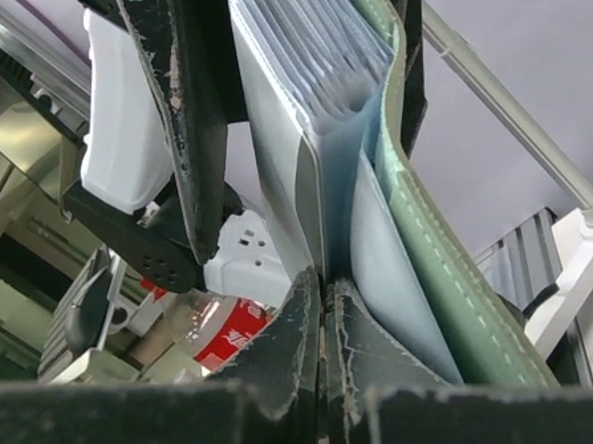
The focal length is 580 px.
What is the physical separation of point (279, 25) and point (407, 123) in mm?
82

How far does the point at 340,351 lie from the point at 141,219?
398 millimetres

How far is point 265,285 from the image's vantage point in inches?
18.14

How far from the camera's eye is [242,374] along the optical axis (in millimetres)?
82

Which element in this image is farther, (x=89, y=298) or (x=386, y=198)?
(x=89, y=298)

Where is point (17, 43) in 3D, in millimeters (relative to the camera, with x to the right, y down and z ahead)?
(-349, -225, 736)

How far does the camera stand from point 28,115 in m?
0.659

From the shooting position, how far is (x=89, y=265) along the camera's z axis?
73.6cm

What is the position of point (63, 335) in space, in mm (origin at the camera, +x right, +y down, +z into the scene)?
(-310, 152, 784)

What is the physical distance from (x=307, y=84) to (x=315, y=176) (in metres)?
0.020

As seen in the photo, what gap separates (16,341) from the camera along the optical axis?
4.951 meters

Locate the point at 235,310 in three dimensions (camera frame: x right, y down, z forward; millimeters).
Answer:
(-74, 109, 714)

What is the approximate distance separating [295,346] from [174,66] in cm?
10.3

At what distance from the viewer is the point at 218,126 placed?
0.198 metres

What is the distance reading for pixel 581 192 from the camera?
1.765 ft

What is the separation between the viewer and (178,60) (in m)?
0.166

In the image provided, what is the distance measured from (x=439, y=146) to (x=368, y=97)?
0.618m

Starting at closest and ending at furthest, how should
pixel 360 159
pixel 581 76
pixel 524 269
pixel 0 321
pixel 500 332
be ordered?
pixel 500 332 < pixel 360 159 < pixel 581 76 < pixel 524 269 < pixel 0 321

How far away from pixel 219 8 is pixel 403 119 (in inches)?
2.93

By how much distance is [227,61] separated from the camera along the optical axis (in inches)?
8.22

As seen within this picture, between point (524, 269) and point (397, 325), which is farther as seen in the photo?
point (524, 269)

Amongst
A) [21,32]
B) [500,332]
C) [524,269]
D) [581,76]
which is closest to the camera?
[500,332]

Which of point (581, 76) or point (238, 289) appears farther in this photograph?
point (581, 76)
